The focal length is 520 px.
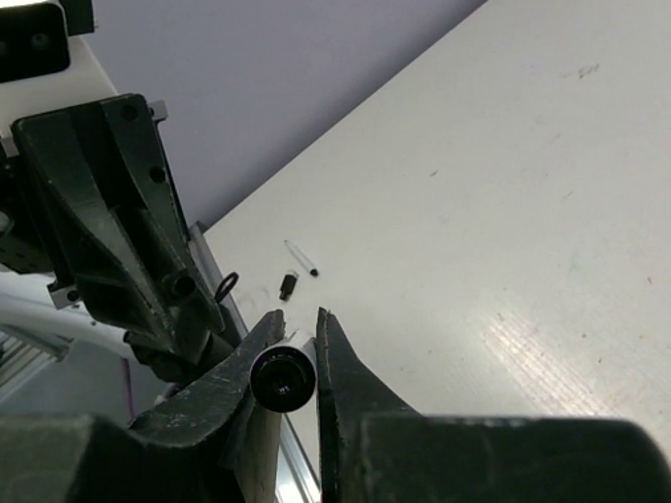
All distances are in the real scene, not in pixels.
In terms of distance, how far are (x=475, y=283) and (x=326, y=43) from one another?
0.431 metres

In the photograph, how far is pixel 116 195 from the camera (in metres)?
0.252

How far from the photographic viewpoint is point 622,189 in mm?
530

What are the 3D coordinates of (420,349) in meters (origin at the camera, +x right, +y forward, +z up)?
(0.087, 0.538, -0.101)

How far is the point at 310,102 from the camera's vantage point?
806 millimetres

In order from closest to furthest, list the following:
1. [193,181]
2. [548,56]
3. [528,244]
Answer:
[528,244] < [548,56] < [193,181]

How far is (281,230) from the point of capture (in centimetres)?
74.2

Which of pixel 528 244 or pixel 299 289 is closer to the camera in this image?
pixel 528 244

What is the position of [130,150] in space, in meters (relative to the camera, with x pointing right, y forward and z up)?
(-0.096, 0.242, 0.047)

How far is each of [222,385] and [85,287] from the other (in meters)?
0.189

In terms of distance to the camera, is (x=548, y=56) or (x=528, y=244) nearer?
(x=528, y=244)

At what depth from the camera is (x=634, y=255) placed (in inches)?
19.21

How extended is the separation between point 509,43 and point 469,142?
0.182m

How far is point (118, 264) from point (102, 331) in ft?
1.086

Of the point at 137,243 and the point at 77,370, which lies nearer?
the point at 137,243

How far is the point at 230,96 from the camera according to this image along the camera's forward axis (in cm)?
74.5

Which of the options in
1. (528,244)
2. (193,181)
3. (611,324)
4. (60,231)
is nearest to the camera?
(60,231)

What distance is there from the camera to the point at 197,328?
22.0 centimetres

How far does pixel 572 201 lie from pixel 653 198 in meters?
0.072

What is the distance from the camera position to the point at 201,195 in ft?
2.672

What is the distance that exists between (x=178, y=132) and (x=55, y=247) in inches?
20.61

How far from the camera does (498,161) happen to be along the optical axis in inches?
24.61

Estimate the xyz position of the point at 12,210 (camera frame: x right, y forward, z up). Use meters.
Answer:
(-0.208, 0.327, 0.027)
